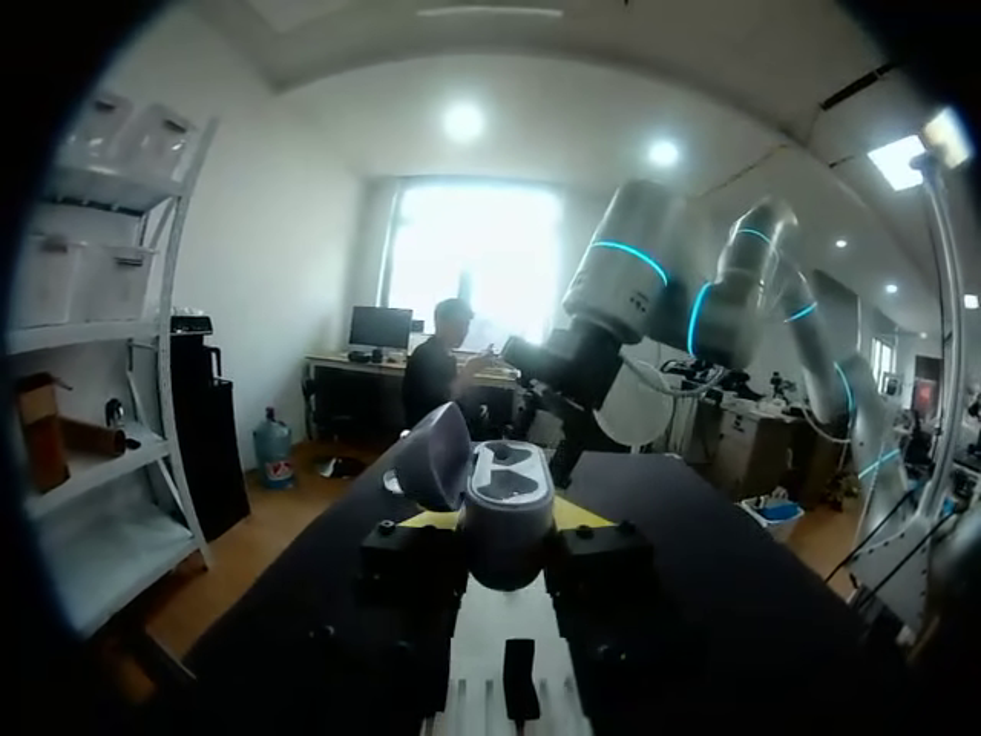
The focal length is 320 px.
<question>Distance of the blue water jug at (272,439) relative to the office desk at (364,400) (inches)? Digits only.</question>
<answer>47.5</answer>
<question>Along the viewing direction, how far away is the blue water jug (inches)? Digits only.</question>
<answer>57.6</answer>
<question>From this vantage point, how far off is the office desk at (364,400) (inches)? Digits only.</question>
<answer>104.7</answer>
